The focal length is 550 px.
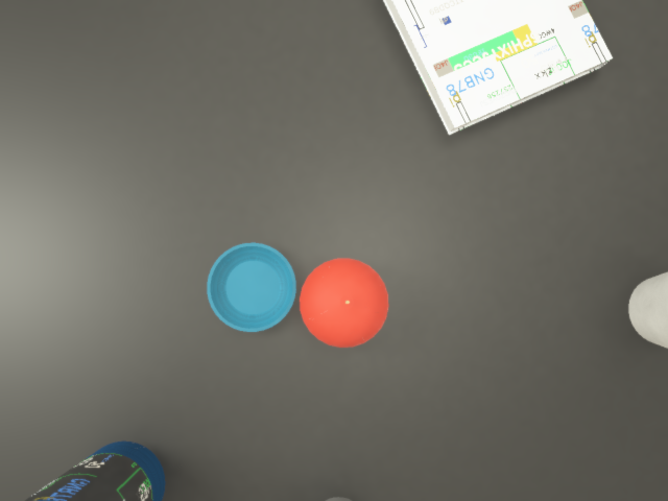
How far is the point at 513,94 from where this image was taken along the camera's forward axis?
51.7 cm

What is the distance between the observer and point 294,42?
1.753 ft

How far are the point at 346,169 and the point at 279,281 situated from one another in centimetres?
12.4

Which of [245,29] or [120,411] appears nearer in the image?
[120,411]

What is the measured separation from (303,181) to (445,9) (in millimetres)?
212

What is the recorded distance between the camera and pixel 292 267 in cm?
51.2

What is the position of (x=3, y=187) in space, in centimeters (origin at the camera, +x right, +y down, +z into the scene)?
(-31.0, -5.9, 50.6)

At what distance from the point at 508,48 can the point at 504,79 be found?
0.031 meters

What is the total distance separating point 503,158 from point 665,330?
0.671 ft

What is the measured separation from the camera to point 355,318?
1.447 ft

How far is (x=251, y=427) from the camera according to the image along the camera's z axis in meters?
0.495

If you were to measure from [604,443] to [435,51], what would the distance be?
1.301 ft

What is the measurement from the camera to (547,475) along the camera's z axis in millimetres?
504

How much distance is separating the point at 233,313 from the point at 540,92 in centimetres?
36.6

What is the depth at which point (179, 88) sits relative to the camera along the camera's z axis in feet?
1.719

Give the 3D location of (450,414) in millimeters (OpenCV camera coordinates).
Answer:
(107, 151, 505)

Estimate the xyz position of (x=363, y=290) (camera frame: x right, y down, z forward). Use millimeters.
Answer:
(24, 33, 444)

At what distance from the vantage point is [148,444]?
489mm

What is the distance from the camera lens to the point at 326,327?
0.445 metres
